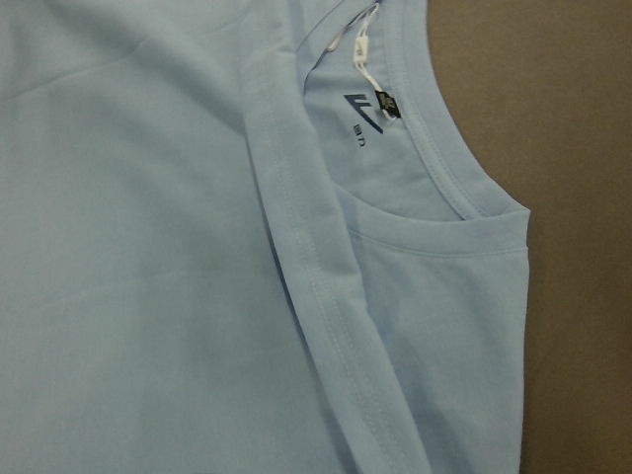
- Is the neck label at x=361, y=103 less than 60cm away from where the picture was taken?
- yes
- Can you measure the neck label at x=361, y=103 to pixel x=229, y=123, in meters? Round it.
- 0.08m
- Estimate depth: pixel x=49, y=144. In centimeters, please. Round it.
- 31cm
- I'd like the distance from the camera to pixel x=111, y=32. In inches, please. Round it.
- 13in
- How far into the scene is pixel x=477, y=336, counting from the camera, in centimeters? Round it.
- 21cm
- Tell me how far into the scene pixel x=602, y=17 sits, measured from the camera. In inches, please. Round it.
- 10in
